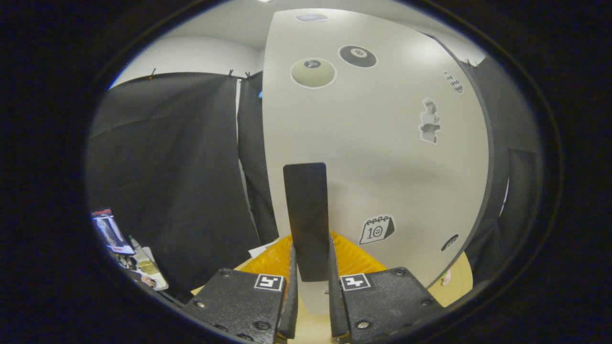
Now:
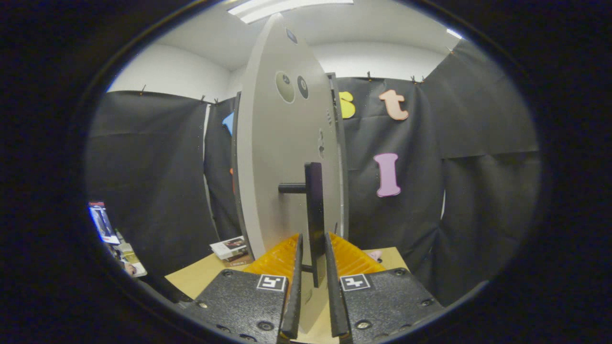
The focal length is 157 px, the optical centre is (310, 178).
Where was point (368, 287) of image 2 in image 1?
on the gripper
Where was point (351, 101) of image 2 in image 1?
hidden
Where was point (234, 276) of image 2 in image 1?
on the gripper
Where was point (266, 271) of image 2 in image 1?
on the gripper
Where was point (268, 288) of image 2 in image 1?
on the gripper
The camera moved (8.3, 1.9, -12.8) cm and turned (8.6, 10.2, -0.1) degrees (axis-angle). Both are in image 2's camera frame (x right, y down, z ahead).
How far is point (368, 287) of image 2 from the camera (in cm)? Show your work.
Same point in image 1: it moves with the camera, so can't triangulate
Estimated depth ~ 5.4 cm
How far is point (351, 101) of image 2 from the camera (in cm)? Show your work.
Same point in image 1: hidden, so can't triangulate
Estimated depth ~ 93.5 cm
